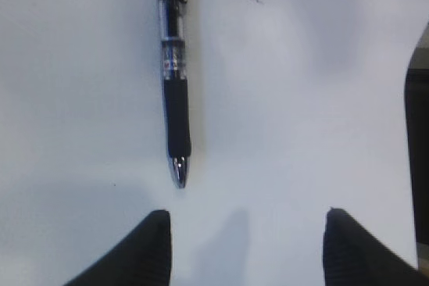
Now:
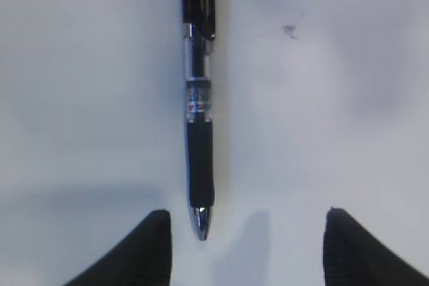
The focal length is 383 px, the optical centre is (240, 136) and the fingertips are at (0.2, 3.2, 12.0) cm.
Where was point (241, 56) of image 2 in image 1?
[211, 19]
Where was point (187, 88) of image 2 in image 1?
[163, 48]
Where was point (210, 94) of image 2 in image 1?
[184, 54]
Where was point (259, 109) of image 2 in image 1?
[229, 69]
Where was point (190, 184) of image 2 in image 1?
[168, 136]
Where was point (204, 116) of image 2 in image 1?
[179, 73]
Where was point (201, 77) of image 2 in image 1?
[176, 37]
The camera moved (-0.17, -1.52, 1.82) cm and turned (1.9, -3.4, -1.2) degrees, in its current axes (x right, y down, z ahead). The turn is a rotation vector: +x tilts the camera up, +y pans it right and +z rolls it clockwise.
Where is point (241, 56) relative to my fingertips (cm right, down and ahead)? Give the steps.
Match in image 1: (211, 19)
Lens distortion: small
With the camera's turn undone = (211, 19) rotated by (-1.9, 3.4, 1.2) degrees = (236, 33)
Parallax in y = 33 - 56 = -23 px
Pixels from centre = 33 - 136 = -103 px
Depth = (focal length * move down - pixels from centre * move ahead) / parallax = (383 * (-1.52) - (-103) * 1.82) / (-23) = (-582.16 - (-187.46)) / (-23) = -394.7 / (-23) = 17.2 cm
Right of the camera = (x - centre x) * depth / focal length = (241 - 240) * 17.2 / 383 = 0.0 cm
Down from the camera = (y - centre y) * depth / focal length = (56 - 136) * 17.2 / 383 = -3.6 cm
Offset = (right, down, depth) - fingertips = (0.0, -3.6, 17.2) - (0.2, 3.2, 12.0) = (-0.2, -6.8, 5.2) cm
If I closed now, would that point be between the fingertips? no
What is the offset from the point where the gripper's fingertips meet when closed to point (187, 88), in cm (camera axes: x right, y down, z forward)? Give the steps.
Match in image 1: (163, 48)
Lens distortion: small
With the camera's turn undone = (163, 48) rotated by (-1.9, 3.4, 1.2) degrees = (189, 61)
Parallax in y = 61 - 88 = -27 px
Pixels from centre = 61 - 136 = -75 px
Depth = (focal length * move down - pixels from centre * move ahead) / parallax = (383 * (-1.52) - (-75) * 1.82) / (-27) = (-582.16 - (-136.5)) / (-27) = -445.66 / (-27) = 16.5 cm
Right of the camera = (x - centre x) * depth / focal length = (187 - 240) * 16.5 / 383 = -2.3 cm
Down from the camera = (y - centre y) * depth / focal length = (88 - 136) * 16.5 / 383 = -2.1 cm
Offset = (right, down, depth) - fingertips = (-2.3, -2.1, 16.5) - (0.2, 3.2, 12.0) = (-2.5, -5.3, 4.5) cm
If I closed now, would that point be between the fingertips? no
